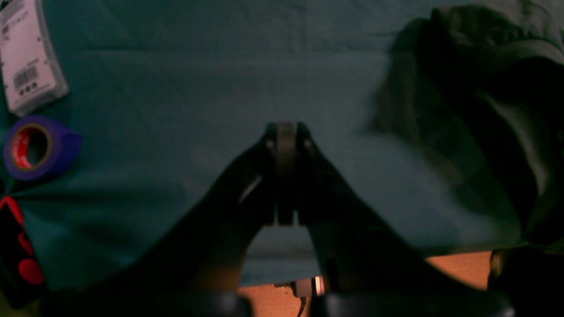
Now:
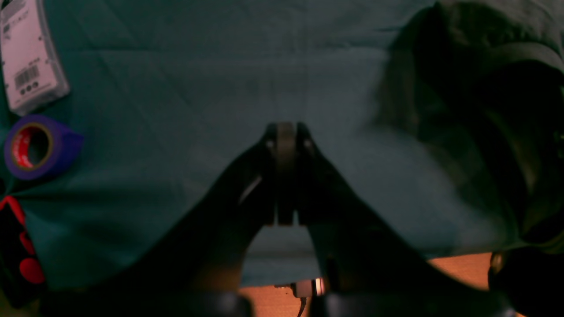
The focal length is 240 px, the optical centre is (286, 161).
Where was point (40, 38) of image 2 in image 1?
[39, 38]
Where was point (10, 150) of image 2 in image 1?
[10, 151]
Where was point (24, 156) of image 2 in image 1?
[23, 157]
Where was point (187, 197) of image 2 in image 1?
[186, 198]
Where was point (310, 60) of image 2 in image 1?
[310, 62]
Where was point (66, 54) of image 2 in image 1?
[65, 55]
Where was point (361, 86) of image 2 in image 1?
[360, 87]
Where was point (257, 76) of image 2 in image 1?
[257, 77]
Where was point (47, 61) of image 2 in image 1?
[46, 62]
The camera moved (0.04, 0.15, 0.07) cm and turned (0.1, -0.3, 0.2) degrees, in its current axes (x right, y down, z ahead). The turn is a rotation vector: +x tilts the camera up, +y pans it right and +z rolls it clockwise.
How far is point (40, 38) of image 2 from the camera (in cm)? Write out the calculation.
Same point in image 1: (39, 38)
Lens distortion: too large to triangulate
Estimated depth ~ 19.1 cm
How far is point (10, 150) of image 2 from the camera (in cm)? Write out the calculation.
Same point in image 1: (10, 151)
Lens distortion: too large to triangulate
Estimated depth ~ 18.0 cm
